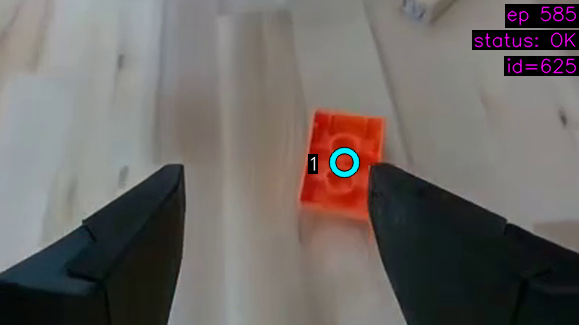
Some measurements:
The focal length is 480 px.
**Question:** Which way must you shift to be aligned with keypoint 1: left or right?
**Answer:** right

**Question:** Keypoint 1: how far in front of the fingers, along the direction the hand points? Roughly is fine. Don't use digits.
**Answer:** four inches

